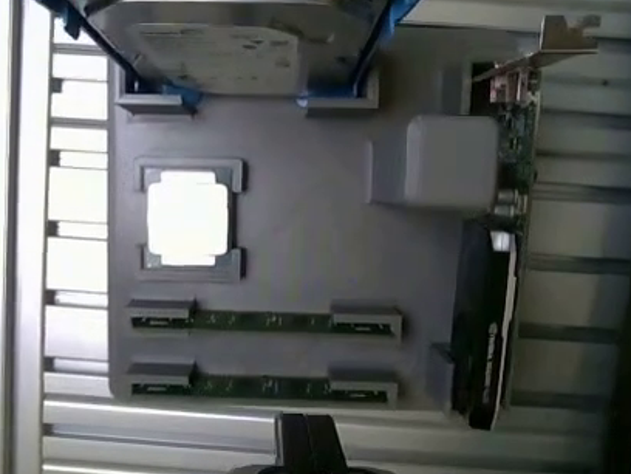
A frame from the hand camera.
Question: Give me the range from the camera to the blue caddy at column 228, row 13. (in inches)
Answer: 7.6 inches

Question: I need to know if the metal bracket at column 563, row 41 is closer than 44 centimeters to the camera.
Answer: yes

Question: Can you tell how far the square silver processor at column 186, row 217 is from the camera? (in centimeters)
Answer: 31.4 centimeters

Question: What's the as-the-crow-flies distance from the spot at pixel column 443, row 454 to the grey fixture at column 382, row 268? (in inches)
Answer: 4.6 inches

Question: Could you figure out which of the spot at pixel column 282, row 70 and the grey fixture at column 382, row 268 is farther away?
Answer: the grey fixture at column 382, row 268

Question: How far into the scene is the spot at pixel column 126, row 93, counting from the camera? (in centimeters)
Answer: 28.7 centimeters

